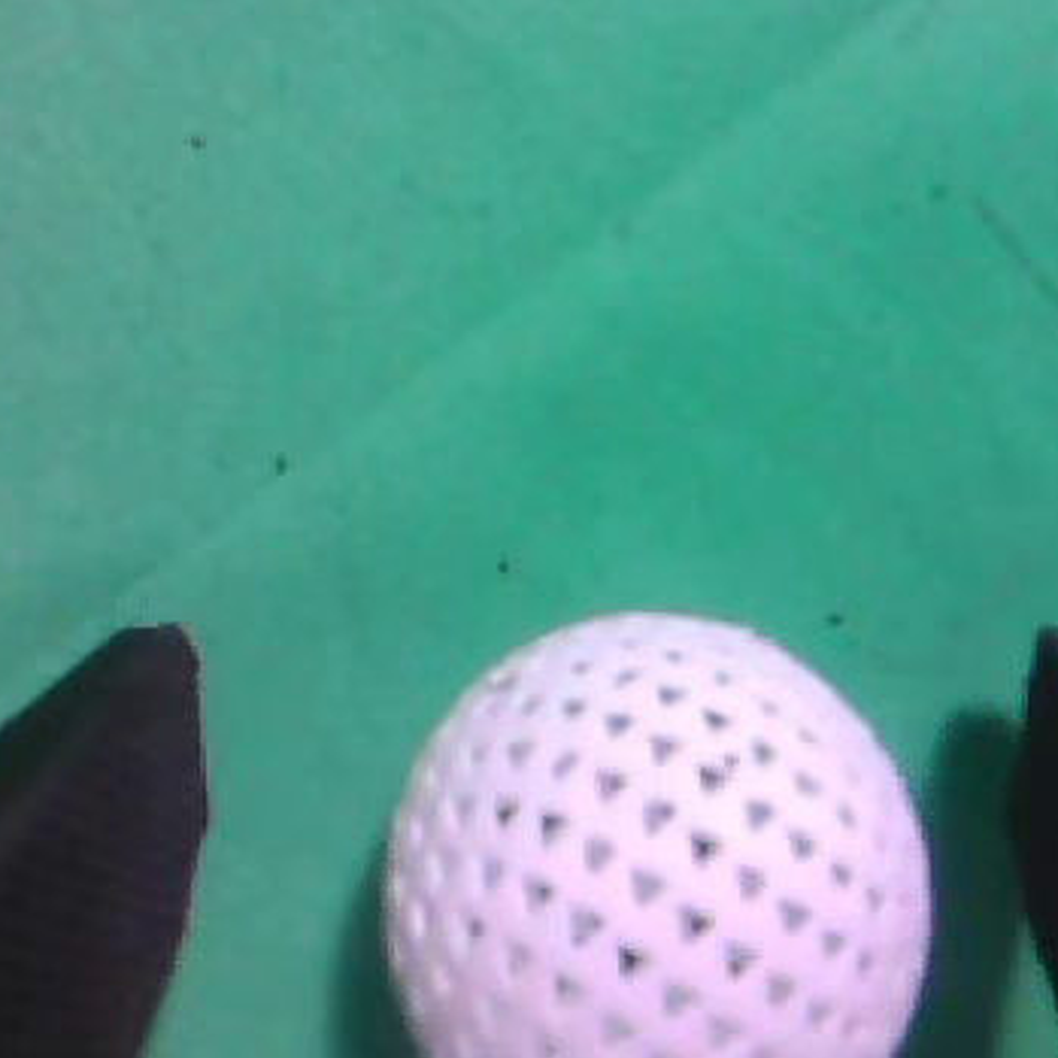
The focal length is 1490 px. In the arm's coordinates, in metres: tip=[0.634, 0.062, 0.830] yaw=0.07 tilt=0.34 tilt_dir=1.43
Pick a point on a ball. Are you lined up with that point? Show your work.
Ball: at (653, 865)
Going straight down, the gripper lands at: (622, 744)
Gap right in the image ~ 0.000 m
Gap up in the image ~ 0.000 m
Image right, in the arm's axes = (cos(yaw), sin(yaw)) = (cos(0.07), sin(0.07)) = (0.998, 0.070)
Image up, in the arm's axes = (-sin(yaw), cos(yaw)) = (-0.070, 0.998)
Move = gap right * image right + gap up * image up = 0.000 * (0.998, 0.070) + 0.000 * (-0.070, 0.998) = (0.000, 0.000) m
Goal = tip + move = (0.634, 0.062) + (0.000, 0.000) = (0.634, 0.062) m
Distance to move = sqrt(0.000**2 + 0.000**2) = 0.000 m
Lined up (within 0.02 m)? 0.000 < 0.02, so yes
